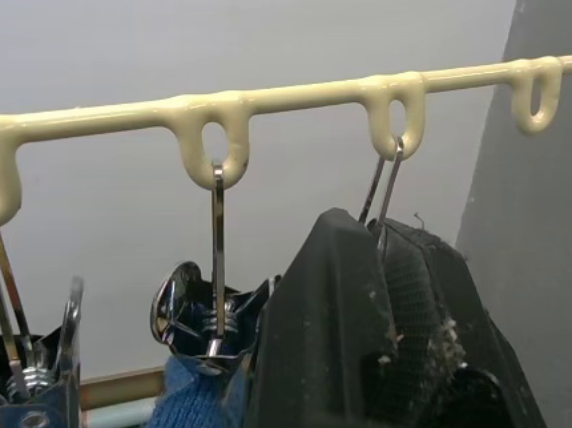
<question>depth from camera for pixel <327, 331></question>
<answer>6.4 centimeters</answer>
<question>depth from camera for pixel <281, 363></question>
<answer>6.4 centimeters</answer>
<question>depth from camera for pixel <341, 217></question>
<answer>8.5 centimeters</answer>
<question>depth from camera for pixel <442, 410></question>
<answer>6.3 centimeters</answer>
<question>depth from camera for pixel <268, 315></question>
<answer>7.7 centimeters</answer>
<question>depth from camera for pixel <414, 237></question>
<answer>8.6 centimeters</answer>
